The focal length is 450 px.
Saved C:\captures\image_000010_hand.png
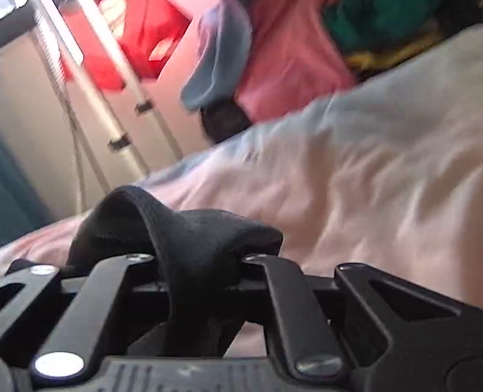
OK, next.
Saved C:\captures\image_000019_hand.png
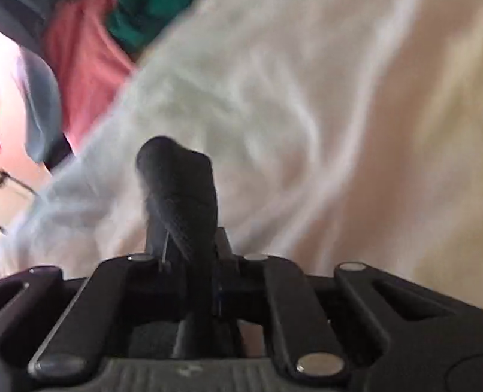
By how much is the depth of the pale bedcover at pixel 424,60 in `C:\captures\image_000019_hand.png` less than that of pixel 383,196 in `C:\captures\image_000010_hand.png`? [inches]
4.0 inches

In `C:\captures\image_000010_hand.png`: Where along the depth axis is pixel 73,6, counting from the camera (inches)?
39.4 inches

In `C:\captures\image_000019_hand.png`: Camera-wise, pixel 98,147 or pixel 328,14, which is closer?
pixel 328,14

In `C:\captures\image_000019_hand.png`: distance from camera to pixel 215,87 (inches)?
13.6 inches

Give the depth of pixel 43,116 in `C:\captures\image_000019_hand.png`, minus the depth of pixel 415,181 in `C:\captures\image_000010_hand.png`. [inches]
27.5 inches

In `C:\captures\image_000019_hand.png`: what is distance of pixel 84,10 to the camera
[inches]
39.8 inches

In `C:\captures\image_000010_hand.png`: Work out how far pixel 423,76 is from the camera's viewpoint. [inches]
16.9 inches

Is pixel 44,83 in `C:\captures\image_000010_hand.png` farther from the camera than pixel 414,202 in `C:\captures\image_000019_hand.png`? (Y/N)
Y

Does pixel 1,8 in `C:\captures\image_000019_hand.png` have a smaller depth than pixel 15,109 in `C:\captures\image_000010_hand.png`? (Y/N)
Y

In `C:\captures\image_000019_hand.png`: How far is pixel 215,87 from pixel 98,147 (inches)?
5.6 inches

